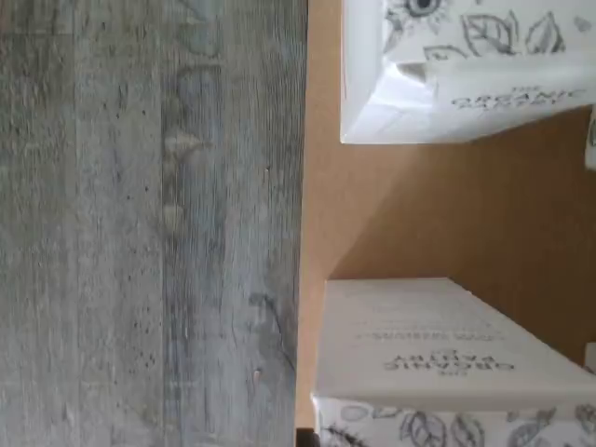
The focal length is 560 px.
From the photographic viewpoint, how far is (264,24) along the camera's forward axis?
14.18 inches

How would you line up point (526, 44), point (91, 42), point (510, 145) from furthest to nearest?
point (91, 42)
point (510, 145)
point (526, 44)

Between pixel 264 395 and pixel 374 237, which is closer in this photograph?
pixel 374 237

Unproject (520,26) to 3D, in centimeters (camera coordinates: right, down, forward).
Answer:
(4.1, -3.9, 10.7)

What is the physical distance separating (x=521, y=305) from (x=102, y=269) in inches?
10.14

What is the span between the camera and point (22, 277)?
370 millimetres

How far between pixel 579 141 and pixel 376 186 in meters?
0.105

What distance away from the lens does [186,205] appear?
0.368m

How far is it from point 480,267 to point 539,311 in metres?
0.038

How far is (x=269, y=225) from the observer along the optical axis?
370mm

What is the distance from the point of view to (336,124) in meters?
0.294

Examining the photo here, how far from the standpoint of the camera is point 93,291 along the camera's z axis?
1.218 ft

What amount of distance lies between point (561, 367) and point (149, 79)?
0.307 m

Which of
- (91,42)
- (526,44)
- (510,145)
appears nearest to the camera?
(526,44)

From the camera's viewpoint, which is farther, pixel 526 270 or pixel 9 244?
pixel 9 244

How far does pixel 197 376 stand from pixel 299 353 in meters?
0.104

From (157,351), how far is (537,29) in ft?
1.069

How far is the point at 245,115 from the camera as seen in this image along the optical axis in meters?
0.364

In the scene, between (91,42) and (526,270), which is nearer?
(526,270)

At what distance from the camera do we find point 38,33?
0.358 m

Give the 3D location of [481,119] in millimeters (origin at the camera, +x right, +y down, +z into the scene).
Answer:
(53, -35, 171)

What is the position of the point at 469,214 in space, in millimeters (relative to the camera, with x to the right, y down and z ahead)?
(86, -10, 295)

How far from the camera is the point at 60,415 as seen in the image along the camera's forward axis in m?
0.378
